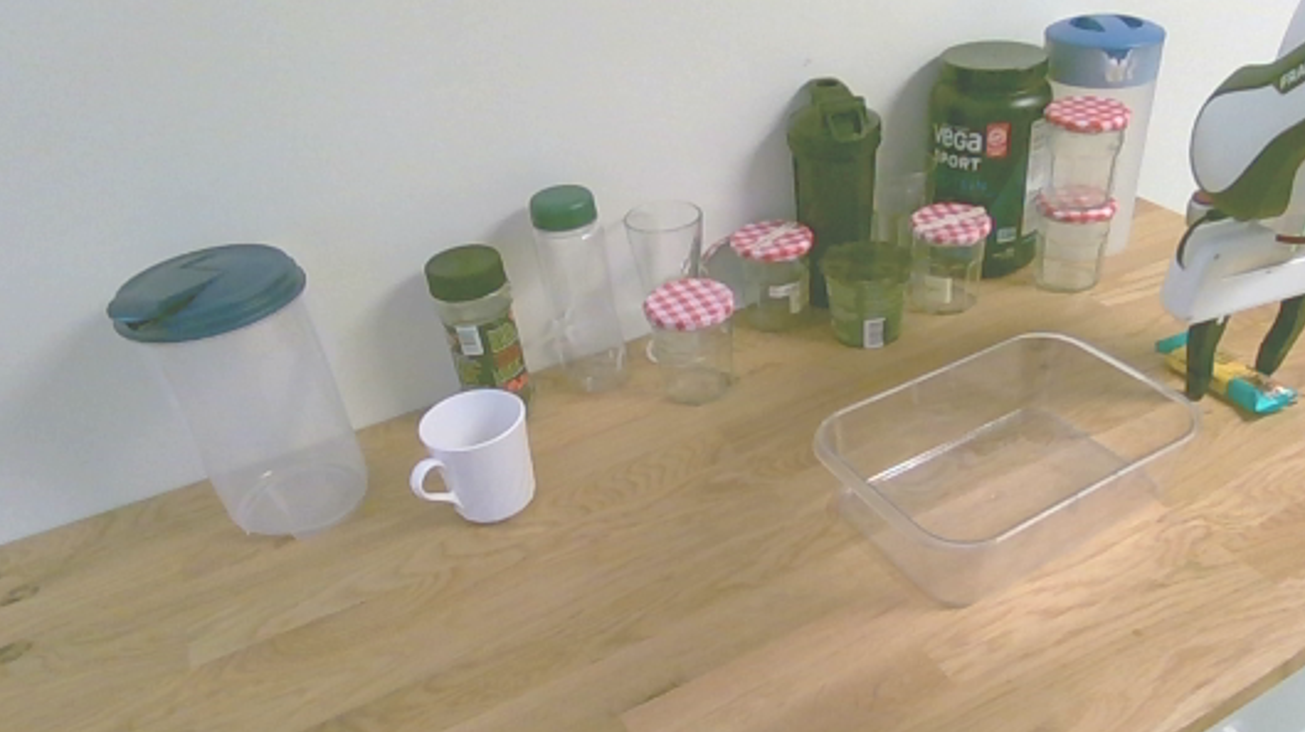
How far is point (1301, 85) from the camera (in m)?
0.561
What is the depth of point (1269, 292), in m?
0.797
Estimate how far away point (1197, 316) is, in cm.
78.5
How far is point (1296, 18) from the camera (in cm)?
67.8
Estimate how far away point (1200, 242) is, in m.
0.752
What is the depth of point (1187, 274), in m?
0.762
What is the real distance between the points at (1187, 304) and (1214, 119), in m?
0.180
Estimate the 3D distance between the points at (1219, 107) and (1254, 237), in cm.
16.3
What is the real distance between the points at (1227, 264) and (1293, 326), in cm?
13.6
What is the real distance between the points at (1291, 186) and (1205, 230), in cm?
14.1
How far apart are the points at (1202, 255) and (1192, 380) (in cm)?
14.9
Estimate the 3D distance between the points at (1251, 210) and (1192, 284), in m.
0.137
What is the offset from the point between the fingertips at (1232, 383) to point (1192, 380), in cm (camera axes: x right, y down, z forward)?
-4.8, -0.1, -2.6
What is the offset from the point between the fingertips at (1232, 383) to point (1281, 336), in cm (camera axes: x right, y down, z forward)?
3.4, -4.1, -2.0
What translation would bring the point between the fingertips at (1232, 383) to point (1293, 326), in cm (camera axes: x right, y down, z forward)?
3.7, -4.8, -3.6
